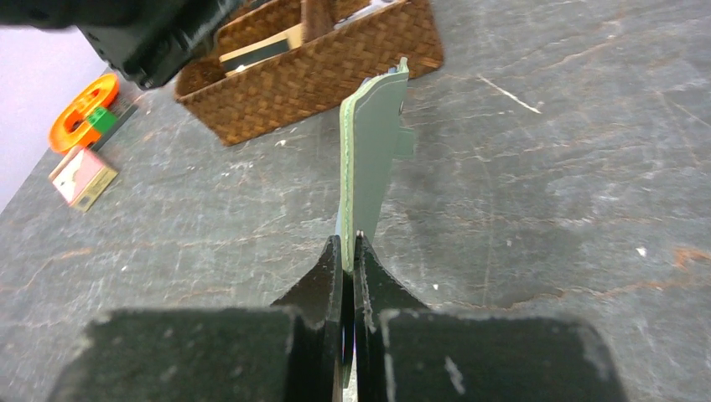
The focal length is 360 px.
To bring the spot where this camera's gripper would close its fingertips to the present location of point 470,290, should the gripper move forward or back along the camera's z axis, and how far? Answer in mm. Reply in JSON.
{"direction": "forward", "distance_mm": 90}

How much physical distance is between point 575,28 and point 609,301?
0.228 meters

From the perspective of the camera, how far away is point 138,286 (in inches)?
14.50

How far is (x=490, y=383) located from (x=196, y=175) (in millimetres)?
432

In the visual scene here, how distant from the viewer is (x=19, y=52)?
63.0 cm

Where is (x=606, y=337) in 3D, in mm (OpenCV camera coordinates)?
(141, 76, 199)

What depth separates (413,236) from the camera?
27.4 cm

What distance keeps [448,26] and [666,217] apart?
0.840 ft

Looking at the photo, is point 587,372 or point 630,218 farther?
point 630,218

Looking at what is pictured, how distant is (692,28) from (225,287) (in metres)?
0.418

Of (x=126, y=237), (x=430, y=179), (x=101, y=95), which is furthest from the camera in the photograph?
(x=101, y=95)

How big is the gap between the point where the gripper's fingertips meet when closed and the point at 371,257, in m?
0.034

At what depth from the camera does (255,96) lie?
1.158ft

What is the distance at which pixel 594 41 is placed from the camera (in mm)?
289

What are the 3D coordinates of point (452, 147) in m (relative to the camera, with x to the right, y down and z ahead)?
(0.081, -0.044, 0.296)

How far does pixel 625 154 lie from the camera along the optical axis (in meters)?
0.240

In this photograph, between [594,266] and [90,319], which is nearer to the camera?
[594,266]

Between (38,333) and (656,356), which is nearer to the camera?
(656,356)

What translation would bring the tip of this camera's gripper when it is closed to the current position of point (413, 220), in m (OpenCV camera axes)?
(0.048, -0.003, 0.130)

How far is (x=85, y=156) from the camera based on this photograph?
503mm

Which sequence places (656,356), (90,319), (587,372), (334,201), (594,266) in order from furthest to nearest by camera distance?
1. (90,319)
2. (334,201)
3. (594,266)
4. (656,356)
5. (587,372)

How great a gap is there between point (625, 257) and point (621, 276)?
12mm

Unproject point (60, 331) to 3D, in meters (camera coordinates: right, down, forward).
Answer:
(-0.314, 0.139, 0.385)

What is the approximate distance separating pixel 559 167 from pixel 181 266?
34.3 cm

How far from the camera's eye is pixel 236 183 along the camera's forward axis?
381mm

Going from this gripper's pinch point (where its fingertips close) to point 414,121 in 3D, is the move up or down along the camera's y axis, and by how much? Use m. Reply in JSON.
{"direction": "up", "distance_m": 0.089}

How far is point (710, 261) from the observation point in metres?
0.197
